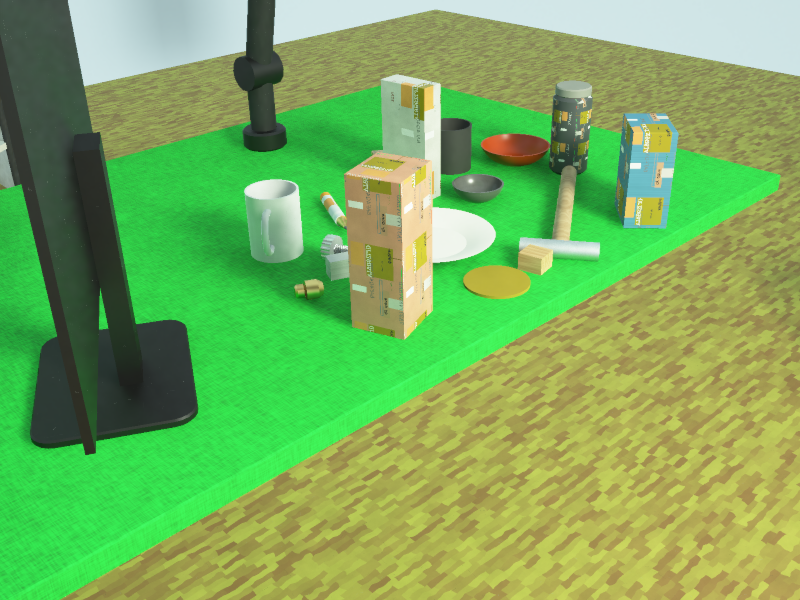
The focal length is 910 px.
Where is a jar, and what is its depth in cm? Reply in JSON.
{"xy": [570, 126], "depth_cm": 150.5}
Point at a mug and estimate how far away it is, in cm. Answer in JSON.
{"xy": [274, 220], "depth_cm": 125.0}
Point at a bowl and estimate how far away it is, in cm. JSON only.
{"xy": [477, 187], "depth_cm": 149.1}
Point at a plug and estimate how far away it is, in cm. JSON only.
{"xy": [309, 289], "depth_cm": 116.8}
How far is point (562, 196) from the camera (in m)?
1.409
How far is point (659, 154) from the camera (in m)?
1.300
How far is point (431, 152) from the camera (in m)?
1.432
